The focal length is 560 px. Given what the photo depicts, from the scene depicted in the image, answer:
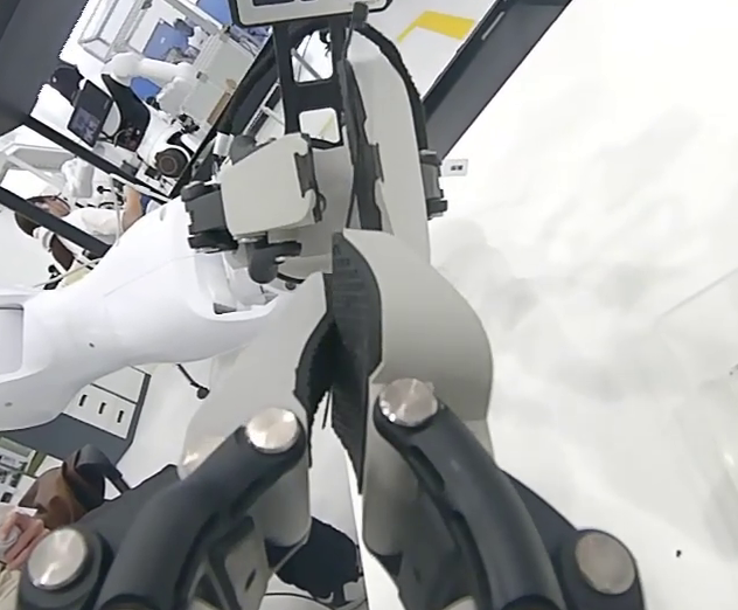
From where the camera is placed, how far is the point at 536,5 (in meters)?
0.851

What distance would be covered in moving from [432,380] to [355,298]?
22mm

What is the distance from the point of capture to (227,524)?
0.077 m

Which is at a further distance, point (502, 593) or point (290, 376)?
point (290, 376)

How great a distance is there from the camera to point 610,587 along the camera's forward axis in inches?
2.73

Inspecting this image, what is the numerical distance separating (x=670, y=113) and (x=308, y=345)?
281 mm

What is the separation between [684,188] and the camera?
268 millimetres

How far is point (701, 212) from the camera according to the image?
0.254 m

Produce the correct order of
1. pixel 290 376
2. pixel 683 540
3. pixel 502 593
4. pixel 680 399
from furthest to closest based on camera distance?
pixel 680 399
pixel 683 540
pixel 290 376
pixel 502 593

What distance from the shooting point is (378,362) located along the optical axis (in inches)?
3.68

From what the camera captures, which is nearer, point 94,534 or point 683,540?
point 94,534

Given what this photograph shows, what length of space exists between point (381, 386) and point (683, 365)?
19.0 centimetres

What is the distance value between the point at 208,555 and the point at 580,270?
26.6cm

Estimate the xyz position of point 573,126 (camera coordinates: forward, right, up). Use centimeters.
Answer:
(36.0, 13.0, 11.2)

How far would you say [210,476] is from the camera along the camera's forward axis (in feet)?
0.255

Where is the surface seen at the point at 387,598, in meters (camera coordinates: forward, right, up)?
(0.310, 0.006, -0.157)

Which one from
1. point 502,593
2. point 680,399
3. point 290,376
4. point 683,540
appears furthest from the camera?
point 680,399

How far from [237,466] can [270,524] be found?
0.039 ft

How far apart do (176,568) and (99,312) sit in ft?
1.160

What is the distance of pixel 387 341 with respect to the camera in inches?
3.65

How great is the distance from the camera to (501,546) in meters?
0.068

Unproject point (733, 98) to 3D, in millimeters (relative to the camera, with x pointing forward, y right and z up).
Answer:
(264, 177, 97)

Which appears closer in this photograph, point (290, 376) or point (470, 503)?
point (470, 503)
